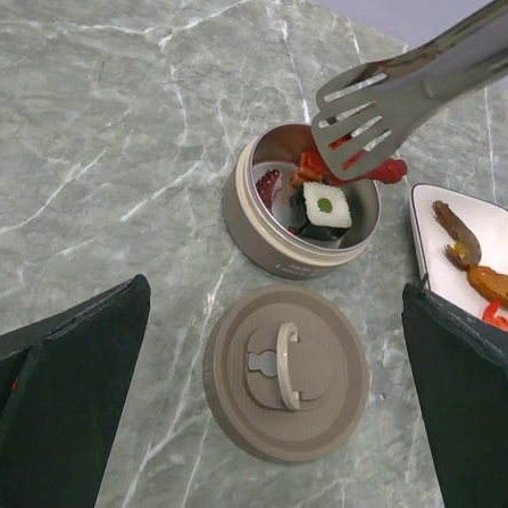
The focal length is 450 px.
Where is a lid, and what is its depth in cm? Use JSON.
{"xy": [286, 372], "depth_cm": 27.0}
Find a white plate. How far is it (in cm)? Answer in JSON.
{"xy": [496, 228], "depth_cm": 46.2}
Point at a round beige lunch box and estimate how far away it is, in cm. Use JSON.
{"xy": [259, 230], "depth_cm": 30.1}
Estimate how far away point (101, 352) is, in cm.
11.5
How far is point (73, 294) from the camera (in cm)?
26.9
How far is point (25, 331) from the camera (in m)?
0.098
